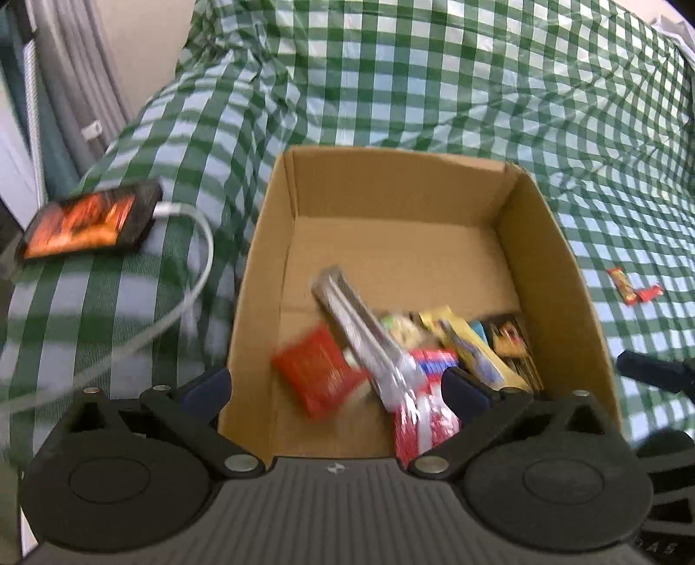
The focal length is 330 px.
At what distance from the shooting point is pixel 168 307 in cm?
22.1

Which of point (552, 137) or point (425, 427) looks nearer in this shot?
point (425, 427)

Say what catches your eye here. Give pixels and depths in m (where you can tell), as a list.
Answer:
- phone [87,221]: 0.204 m
- white cable [202,281]
- silver wrapper [361,335]: 0.268 m
- red packet [317,374]: 0.250 m
- open cardboard box [547,260]: 0.270 m
- yellow bar [474,352]: 0.261 m

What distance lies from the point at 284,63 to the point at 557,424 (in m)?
0.60

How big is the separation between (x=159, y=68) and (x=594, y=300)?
1044 millimetres

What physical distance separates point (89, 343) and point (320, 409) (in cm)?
17.6

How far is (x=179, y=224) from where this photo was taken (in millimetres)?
251

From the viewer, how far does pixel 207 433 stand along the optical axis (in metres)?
0.07

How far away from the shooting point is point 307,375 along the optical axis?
0.827 feet

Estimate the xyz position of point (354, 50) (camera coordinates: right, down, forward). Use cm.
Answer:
(2.9, -41.3, 44.4)

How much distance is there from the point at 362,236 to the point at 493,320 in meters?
0.17

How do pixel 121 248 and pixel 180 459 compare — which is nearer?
pixel 180 459

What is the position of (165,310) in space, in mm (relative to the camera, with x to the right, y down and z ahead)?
(-129, 15, 218)

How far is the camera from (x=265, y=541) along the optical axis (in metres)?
0.04

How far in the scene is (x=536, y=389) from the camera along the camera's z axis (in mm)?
246

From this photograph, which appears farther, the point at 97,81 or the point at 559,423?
the point at 97,81

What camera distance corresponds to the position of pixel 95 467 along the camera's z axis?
0.04 metres

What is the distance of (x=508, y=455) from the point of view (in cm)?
5.7
